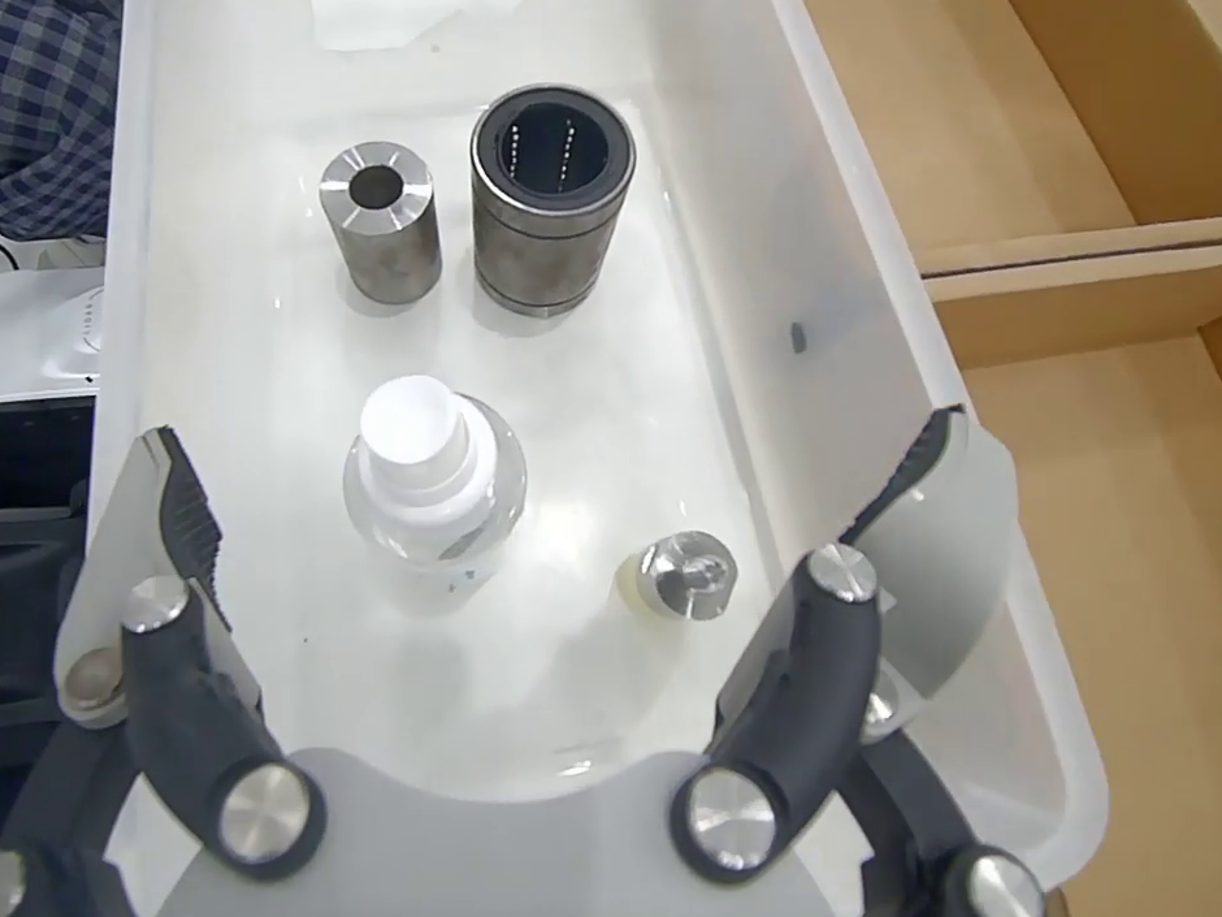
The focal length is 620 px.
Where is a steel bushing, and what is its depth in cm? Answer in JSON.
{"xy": [378, 224], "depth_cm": 20.3}
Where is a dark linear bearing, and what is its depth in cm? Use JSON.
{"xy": [557, 203], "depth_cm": 18.4}
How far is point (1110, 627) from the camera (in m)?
0.215
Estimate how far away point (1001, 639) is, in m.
0.126
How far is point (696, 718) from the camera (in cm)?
20.6
